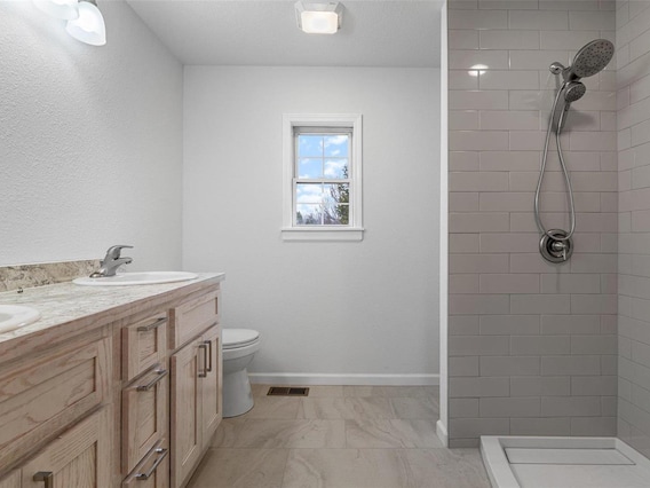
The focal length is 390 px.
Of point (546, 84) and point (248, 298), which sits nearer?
point (546, 84)

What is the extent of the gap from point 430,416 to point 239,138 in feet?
7.63

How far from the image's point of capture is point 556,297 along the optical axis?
2.05m

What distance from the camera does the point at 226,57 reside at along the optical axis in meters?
2.82

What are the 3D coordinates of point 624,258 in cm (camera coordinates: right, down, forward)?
(152, 7, 199)

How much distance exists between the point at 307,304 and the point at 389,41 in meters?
1.90

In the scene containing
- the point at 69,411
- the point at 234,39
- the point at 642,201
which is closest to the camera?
the point at 69,411

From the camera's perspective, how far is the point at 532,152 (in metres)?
2.04

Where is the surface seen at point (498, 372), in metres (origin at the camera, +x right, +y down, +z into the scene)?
(0.91, 0.67, 2.05)

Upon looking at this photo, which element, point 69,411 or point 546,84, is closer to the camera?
point 69,411

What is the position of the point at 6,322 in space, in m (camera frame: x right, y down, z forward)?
(-0.60, 0.15, 0.74)

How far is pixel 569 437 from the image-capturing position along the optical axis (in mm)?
2035

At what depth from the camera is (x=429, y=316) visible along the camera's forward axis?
294 centimetres

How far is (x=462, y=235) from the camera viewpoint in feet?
6.75

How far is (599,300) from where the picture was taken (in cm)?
204

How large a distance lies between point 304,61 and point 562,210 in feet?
6.50

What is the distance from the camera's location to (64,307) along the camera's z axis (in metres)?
1.01

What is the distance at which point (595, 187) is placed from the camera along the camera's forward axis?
2.03 meters

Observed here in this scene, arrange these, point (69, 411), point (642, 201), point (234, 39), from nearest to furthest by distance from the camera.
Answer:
1. point (69, 411)
2. point (642, 201)
3. point (234, 39)

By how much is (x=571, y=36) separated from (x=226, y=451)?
9.18 ft

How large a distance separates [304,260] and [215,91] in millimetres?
1441

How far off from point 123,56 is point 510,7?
2090 mm

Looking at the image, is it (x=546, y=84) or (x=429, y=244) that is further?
(x=429, y=244)
